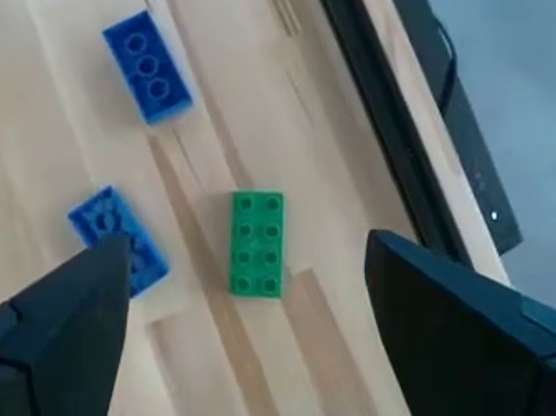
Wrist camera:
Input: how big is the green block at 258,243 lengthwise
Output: 0.063 metres
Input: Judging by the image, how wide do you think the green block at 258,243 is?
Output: 0.033 metres
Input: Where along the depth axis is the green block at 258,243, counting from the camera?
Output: 0.324 metres
